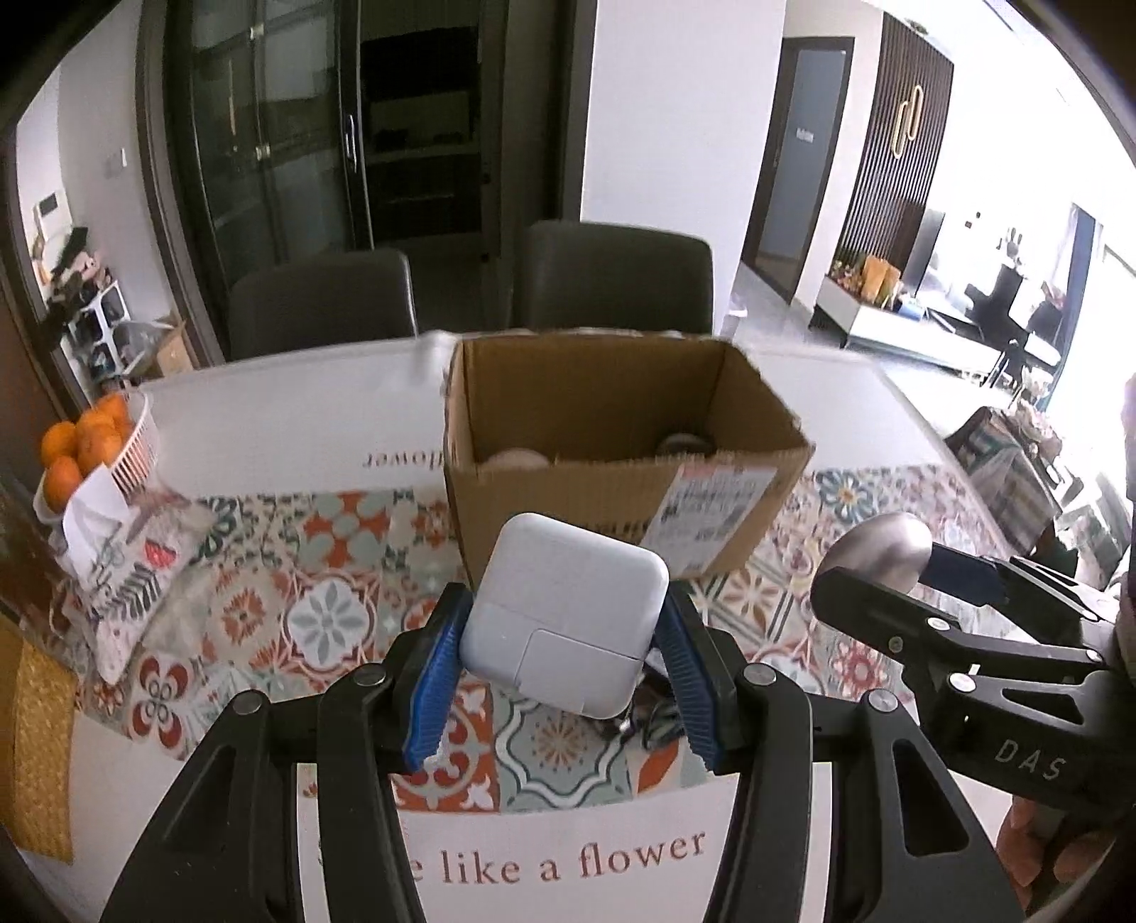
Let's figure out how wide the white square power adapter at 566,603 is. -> 4.3 cm.
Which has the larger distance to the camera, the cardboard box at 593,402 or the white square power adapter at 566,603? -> The cardboard box.
